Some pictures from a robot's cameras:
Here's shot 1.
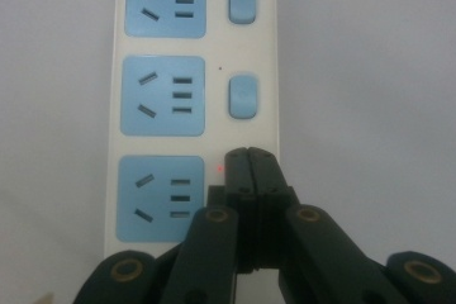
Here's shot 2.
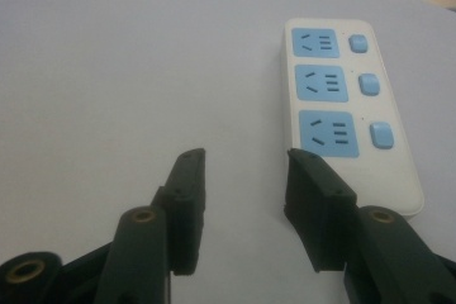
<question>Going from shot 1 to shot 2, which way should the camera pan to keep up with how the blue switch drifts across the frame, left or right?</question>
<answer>right</answer>
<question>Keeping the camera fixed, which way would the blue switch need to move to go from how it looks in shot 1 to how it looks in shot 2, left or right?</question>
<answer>right</answer>
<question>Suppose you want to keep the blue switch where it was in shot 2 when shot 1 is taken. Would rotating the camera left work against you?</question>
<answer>no</answer>
